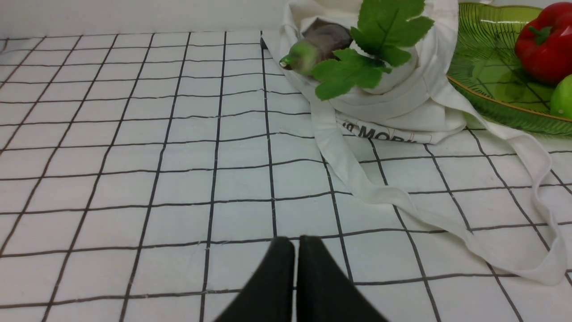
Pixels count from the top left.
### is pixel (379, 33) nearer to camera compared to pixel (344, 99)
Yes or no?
yes

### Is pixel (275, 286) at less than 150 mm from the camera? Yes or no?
yes

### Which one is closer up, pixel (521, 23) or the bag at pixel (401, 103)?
the bag at pixel (401, 103)

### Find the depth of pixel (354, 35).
283 mm

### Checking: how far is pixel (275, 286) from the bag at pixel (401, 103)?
295 mm

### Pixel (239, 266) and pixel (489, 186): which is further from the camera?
pixel (489, 186)

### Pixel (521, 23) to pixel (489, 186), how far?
268 mm

